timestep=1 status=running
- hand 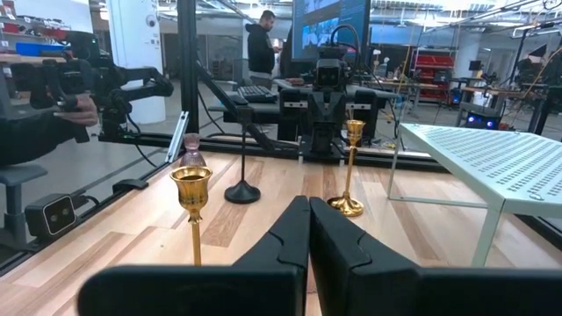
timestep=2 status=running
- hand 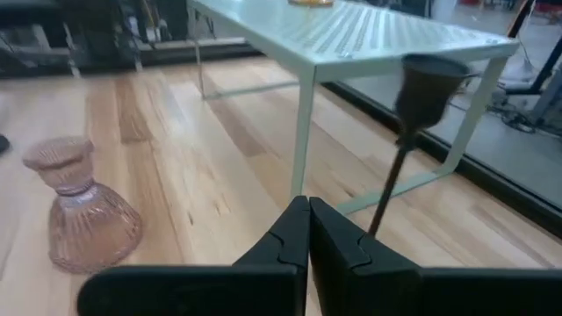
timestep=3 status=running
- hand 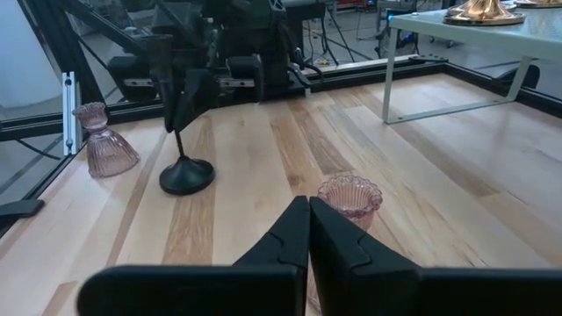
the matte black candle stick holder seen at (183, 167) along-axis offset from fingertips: 23.3 centimeters
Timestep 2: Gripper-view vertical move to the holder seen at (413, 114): up
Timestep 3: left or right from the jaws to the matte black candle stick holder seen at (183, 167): left
